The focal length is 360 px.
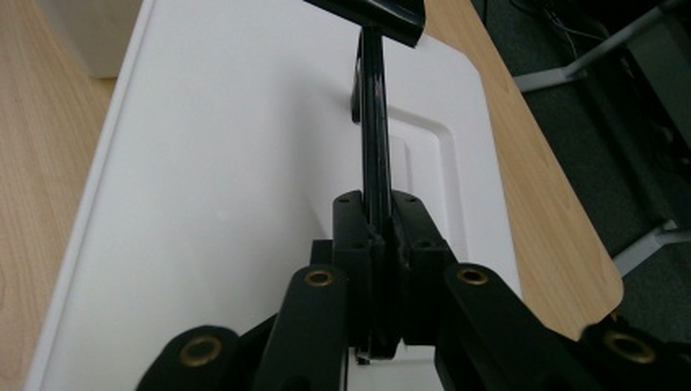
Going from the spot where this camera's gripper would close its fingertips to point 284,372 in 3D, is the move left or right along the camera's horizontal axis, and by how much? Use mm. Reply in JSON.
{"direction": "left", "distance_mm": 17}

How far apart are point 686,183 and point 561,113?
0.76 metres

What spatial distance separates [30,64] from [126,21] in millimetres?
87

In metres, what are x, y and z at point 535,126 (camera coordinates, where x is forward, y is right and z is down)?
(0.399, 0.216, -0.078)

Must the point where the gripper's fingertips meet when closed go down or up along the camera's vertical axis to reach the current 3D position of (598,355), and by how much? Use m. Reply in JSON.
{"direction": "down", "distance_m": 0.019}

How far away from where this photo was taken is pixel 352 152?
20.5 cm

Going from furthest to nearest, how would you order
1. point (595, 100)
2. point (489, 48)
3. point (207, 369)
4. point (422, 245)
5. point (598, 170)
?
1. point (595, 100)
2. point (598, 170)
3. point (489, 48)
4. point (422, 245)
5. point (207, 369)

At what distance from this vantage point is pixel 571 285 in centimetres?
35.3

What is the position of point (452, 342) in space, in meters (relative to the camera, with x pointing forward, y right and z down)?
(0.071, 0.022, 0.030)

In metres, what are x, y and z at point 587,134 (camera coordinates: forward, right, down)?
(1.432, 0.988, -0.248)

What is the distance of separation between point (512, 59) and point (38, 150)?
154.0 centimetres

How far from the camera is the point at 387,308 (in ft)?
0.29

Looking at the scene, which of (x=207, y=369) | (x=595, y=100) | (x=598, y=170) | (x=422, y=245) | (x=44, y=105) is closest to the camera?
(x=207, y=369)

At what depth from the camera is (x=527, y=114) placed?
0.40 meters

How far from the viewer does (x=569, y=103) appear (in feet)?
4.73

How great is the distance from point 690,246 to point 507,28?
1.18m

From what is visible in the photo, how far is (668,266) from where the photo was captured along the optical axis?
139.0cm

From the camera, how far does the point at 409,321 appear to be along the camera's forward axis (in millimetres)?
80

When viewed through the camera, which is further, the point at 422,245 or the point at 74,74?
the point at 74,74

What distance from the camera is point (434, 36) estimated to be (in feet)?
1.25

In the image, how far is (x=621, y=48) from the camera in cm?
128.6

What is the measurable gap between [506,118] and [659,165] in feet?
5.55

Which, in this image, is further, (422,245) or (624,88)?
(624,88)

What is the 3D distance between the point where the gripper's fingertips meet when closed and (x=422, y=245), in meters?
0.03

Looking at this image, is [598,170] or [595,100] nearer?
[598,170]

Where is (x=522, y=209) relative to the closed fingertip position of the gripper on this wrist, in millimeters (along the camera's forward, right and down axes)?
(245, 171, 8)

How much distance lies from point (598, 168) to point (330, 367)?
1.69 meters
